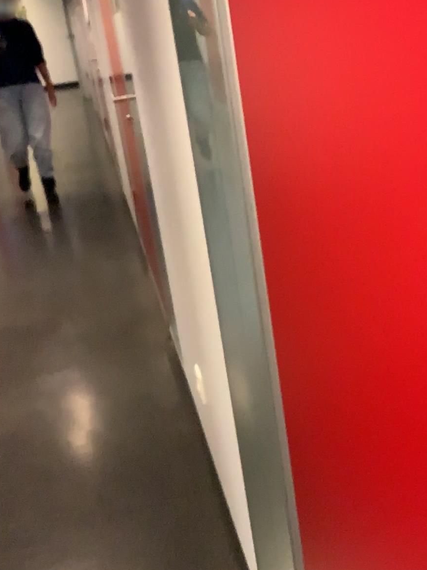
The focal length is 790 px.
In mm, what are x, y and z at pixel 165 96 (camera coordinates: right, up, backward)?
(-102, 400, -1671)

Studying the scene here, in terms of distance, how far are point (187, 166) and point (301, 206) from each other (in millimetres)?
1087

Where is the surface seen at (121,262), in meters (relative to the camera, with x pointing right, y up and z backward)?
(-0.55, 0.14, -4.78)

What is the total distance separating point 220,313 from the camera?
1.62 m

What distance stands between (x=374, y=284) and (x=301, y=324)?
0.27 metres

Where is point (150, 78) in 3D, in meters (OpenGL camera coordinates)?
(-0.13, 0.44, -1.67)

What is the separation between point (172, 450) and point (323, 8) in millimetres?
2216

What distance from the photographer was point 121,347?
139 inches

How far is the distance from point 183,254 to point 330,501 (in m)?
1.32

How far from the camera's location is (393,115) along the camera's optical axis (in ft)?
1.54

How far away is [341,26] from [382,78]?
0.23ft

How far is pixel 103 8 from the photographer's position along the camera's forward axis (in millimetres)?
3903

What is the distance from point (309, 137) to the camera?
0.66m

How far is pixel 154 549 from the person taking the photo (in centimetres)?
220

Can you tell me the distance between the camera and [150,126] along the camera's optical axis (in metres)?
1.90

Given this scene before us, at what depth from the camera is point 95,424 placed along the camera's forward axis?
2893mm

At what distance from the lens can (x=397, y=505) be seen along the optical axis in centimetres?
62

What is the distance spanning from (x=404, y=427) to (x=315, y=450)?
33 centimetres
